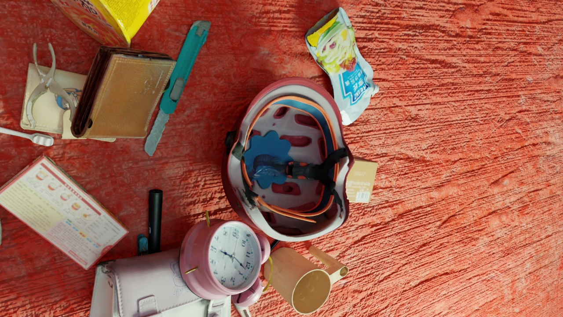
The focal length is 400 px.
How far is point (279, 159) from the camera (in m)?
0.565
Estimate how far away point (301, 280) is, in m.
0.697
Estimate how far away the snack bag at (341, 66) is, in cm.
72.7
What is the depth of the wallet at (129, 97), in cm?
49.1
